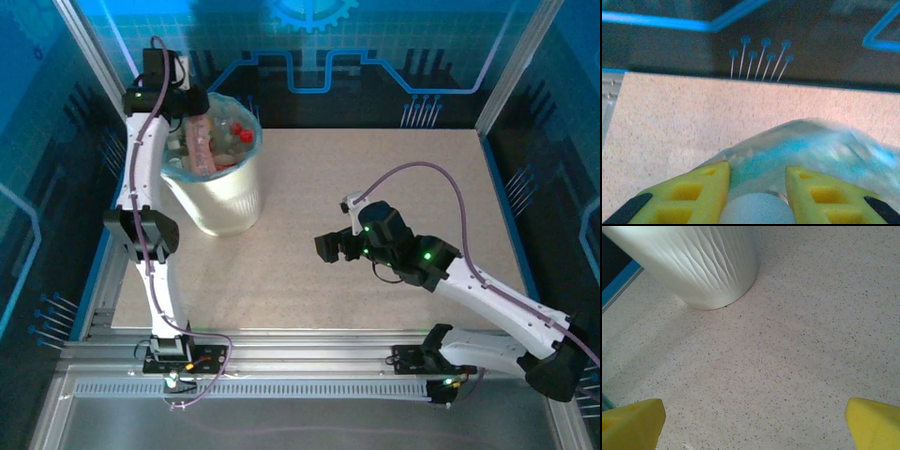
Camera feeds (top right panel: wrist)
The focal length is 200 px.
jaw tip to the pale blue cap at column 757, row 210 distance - 2.1 cm
